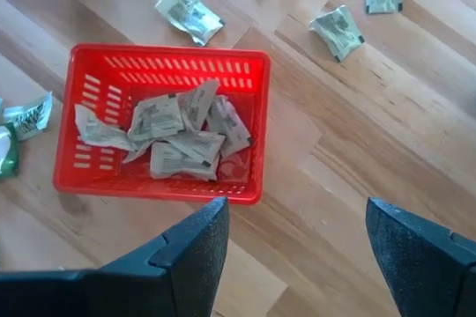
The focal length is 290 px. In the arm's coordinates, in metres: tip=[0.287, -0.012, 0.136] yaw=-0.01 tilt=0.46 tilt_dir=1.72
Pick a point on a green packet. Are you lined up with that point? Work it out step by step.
Green packet: pixel (2, 135)
Going straight down, the gripper lands at: (299, 195)
Gap right in the image ≈ -0.278 m
Gap up in the image ≈ 0.056 m
Image right, in the arm's axes = (cos(yaw), sin(yaw)) = (cos(-0.01), sin(-0.01)) = (1.000, -0.010)
Image up, in the arm's axes = (-sin(yaw), cos(yaw)) = (0.010, 1.000)
Move = gap right × image right + gap up × image up = -0.278 × (1.000, -0.010) + 0.056 × (0.010, 1.000) = (-0.277, 0.059) m
New position = tip + move = (0.287, -0.012) + (-0.277, 0.059) = (0.010, 0.047) m
Length of the move = √((-0.277)² + 0.059²) = 0.283 m
Lined up (within 0.02 m)? 0.283 ≥ 0.02, so no
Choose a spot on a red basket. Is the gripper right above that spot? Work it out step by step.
Red basket: pixel (120, 74)
Going straight down, the gripper lands at: (299, 195)
Gap right in the image ≈ -0.157 m
Gap up in the image ≈ 0.106 m
Image right, in the arm's axes = (cos(yaw), sin(yaw)) = (cos(-0.01), sin(-0.01)) = (1.000, -0.010)
Image up, in the arm's axes = (-sin(yaw), cos(yaw)) = (0.010, 1.000)
Move = gap right × image right + gap up × image up = -0.157 × (1.000, -0.010) + 0.106 × (0.010, 1.000) = (-0.156, 0.108) m
New position = tip + move = (0.287, -0.012) + (-0.156, 0.108) = (0.131, 0.096) m
Length of the move = √((-0.156)² + 0.108²) = 0.190 m
Lined up (within 0.02 m)? 0.190 ≥ 0.02, so no
